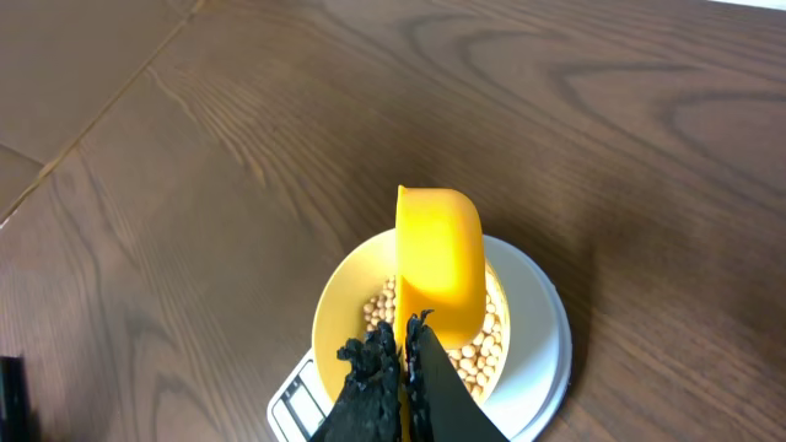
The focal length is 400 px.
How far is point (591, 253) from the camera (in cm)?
27.4
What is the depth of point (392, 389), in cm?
7.0
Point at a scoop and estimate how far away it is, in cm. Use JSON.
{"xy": [437, 262], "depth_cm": 13.1}
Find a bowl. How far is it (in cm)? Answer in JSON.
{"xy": [350, 292], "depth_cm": 26.4}
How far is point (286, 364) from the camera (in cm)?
34.2
